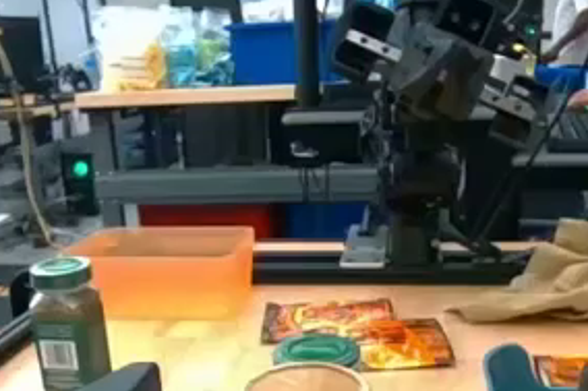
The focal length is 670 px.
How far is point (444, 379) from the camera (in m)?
0.53
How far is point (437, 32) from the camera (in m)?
0.54
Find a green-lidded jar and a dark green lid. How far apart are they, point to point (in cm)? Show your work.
Green-lidded jar: at (69, 332), depth: about 49.8 cm
Dark green lid: at (61, 272), depth: about 49.0 cm
Offset in the image plane: about 4.5 cm
Depth offset = 49.8 - 49.0 = 0.8 cm
Straight-line distance = sqrt(offset in the image plane^2 + depth offset^2) = sqrt(4.5^2 + 0.8^2) = 4.6 cm
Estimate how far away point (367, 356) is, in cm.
57.0
